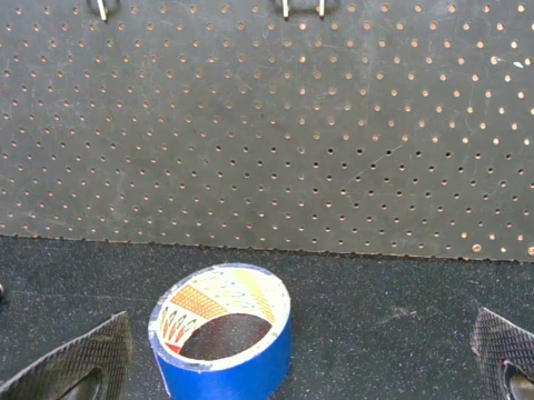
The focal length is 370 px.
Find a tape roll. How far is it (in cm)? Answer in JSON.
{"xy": [219, 321], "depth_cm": 29.0}
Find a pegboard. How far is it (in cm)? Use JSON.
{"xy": [429, 128], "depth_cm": 30.7}
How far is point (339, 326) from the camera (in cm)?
28.5
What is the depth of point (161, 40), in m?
0.305
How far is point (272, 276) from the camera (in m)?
0.260
